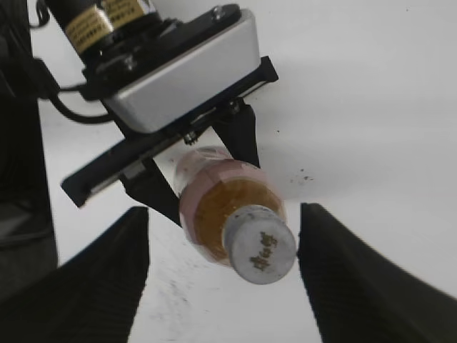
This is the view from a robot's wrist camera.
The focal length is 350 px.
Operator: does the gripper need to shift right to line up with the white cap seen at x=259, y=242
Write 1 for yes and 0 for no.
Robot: 1
